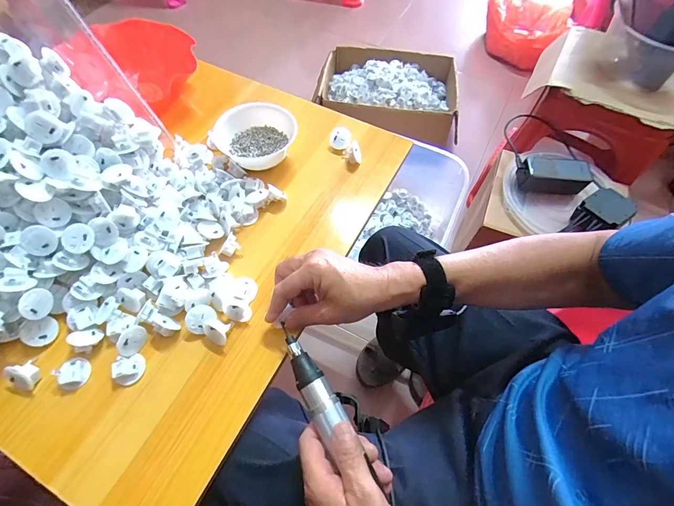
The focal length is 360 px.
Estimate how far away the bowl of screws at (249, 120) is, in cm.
53.4
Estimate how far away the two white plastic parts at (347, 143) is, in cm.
55.9
